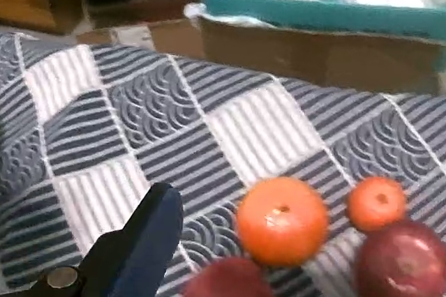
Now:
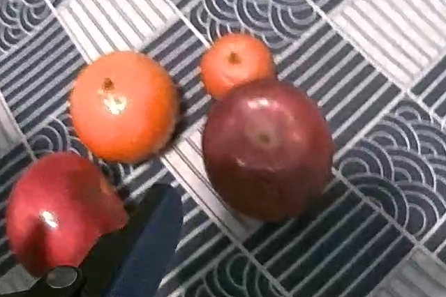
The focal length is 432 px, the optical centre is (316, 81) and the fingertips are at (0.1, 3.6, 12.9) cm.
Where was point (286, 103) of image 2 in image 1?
[427, 242]
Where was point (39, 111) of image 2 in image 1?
[187, 206]
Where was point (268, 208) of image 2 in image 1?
out of view
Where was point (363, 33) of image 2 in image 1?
out of view
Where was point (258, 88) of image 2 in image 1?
[407, 229]
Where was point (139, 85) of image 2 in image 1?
[306, 212]
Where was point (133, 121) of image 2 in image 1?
[298, 240]
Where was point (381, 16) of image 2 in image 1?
out of view
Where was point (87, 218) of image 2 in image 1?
out of view
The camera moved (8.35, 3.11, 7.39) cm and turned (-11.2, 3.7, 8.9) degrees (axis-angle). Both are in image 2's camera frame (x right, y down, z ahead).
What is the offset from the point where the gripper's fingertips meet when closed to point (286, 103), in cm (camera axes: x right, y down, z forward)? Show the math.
In image 1: (427, 242)
Lens distortion: too large to triangulate
Depth ≈ 21.5 cm
Right of the camera = (x - centre x) * depth / focal length = (286 - 316) * 21.5 / 432 = -1.5 cm
Down from the camera = (y - centre y) * depth / focal length = (103 - 81) * 21.5 / 432 = 1.1 cm
Offset = (right, down, depth) - fingertips = (-1.5, 1.1, 21.5) - (0.1, 3.6, 12.9) = (-1.6, -2.5, 8.6) cm
Between the fingers? no
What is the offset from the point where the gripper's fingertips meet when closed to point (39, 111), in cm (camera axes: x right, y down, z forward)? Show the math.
In image 1: (187, 206)
Lens distortion: too large to triangulate
Depth ≈ 26.1 cm
Right of the camera ≈ -19.7 cm
Down from the camera ≈ 2.1 cm
Offset = (right, down, depth) - fingertips = (-19.7, 2.1, 26.1) - (0.1, 3.6, 12.9) = (-19.8, -1.5, 13.2) cm
Between the fingers? no
